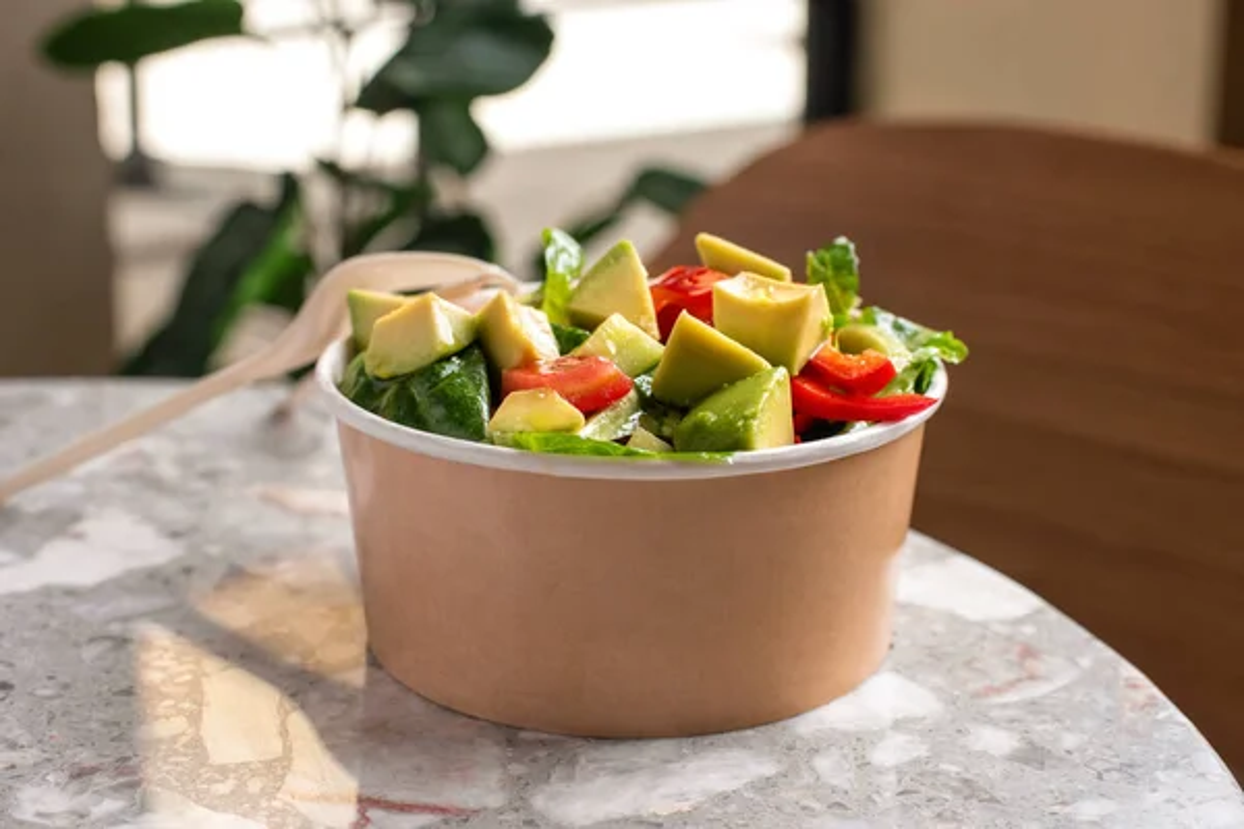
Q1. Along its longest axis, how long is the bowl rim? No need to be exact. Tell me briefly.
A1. My estimate is 0.14 metres.

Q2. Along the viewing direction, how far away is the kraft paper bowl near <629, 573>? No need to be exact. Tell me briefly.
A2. Its depth is about 0.63 metres.

